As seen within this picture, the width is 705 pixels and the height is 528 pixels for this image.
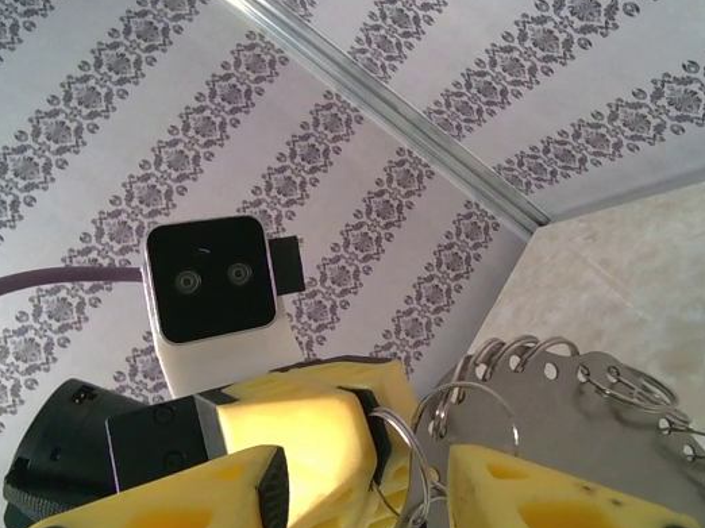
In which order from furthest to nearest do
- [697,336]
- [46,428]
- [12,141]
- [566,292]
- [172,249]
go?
[12,141], [566,292], [697,336], [46,428], [172,249]

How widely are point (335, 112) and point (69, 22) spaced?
365 millimetres

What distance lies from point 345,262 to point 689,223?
1.399 ft

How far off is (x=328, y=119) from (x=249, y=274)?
0.620 metres

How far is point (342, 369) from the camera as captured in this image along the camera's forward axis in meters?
0.150

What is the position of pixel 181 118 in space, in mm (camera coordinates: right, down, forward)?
(-230, -196, 721)

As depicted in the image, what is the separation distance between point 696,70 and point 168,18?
63.8 cm

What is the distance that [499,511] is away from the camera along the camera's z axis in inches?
2.62

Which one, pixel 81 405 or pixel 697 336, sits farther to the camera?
pixel 697 336

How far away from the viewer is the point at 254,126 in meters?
0.747

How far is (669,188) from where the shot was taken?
57.6cm

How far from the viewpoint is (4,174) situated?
65.8 centimetres

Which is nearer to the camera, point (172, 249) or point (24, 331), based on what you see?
point (172, 249)

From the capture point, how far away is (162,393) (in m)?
0.681

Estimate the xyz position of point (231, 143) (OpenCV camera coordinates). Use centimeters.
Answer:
(-16.6, -16.5, 73.7)

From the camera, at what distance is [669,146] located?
55.6 cm

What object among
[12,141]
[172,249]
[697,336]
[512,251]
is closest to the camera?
[172,249]

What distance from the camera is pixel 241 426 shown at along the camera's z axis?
0.391 ft

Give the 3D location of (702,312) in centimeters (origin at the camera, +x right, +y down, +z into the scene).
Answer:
(28.1, 3.9, 41.6)

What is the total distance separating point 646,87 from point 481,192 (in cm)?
31.9

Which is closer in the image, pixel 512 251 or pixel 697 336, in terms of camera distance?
pixel 697 336

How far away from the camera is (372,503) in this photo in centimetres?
11.6

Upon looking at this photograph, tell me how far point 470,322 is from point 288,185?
0.332m
